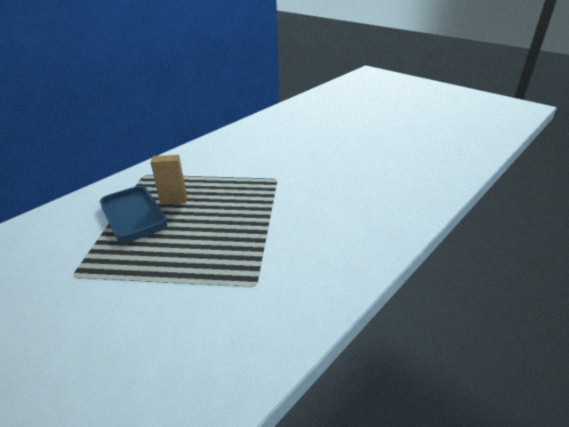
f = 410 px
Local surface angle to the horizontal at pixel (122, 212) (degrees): 0
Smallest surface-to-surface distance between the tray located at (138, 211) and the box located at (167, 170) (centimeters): 0.7
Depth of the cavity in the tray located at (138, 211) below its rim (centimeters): 0.9
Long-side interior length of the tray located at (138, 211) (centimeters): 11.2
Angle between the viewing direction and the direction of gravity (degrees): 54
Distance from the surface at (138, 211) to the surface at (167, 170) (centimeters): 8.0
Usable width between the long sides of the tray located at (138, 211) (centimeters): 6.5
